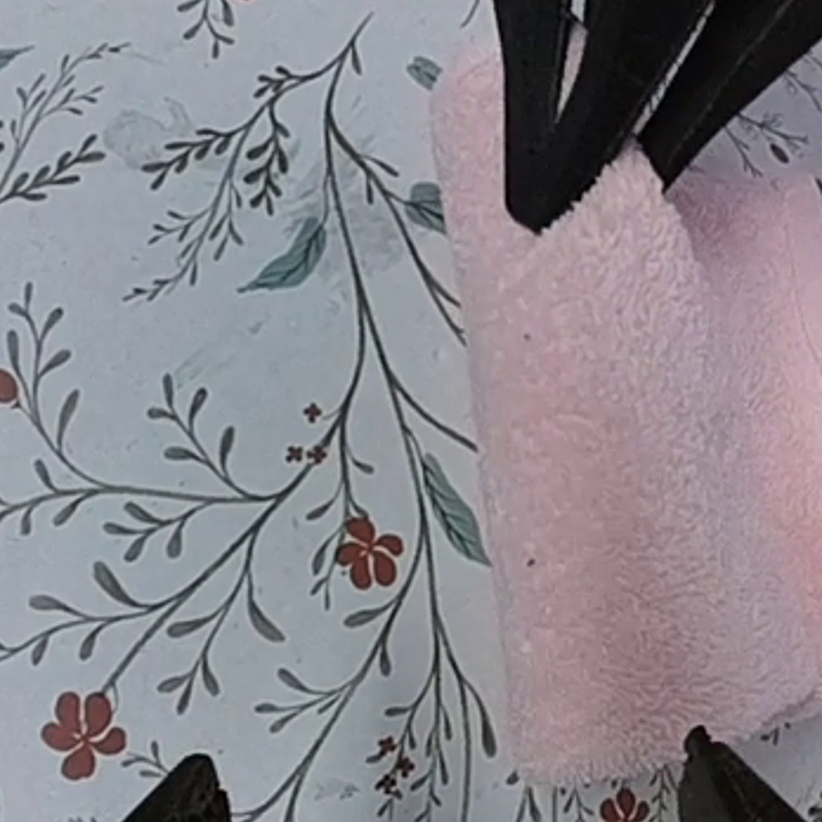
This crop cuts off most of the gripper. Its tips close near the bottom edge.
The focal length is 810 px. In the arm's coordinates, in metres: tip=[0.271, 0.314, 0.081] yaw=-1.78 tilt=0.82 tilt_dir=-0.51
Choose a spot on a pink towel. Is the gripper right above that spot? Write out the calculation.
Pink towel: pixel (721, 549)
Spot straight below the gripper: (352, 735)
Gap right in the image ≈ 0.055 m
Gap up in the image ≈ 0.033 m
Image right, in the arm's axes = (cos(yaw), sin(yaw)) = (cos(-1.78), sin(-1.78)) = (-0.208, -0.978)
Image up, in the arm's axes = (-sin(yaw), cos(yaw)) = (0.978, -0.208)
Move = gap right · image right + gap up · image up = 0.055 · (-0.208, -0.978) + 0.033 · (0.978, -0.208) = (0.021, -0.061) m
New position = tip + move = (0.271, 0.314) + (0.021, -0.061) = (0.292, 0.253) m
Length of the move = √(0.021² + (-0.061)²) = 0.065 m
Lined up (within 0.02 m)? 0.065 ≥ 0.02, so no
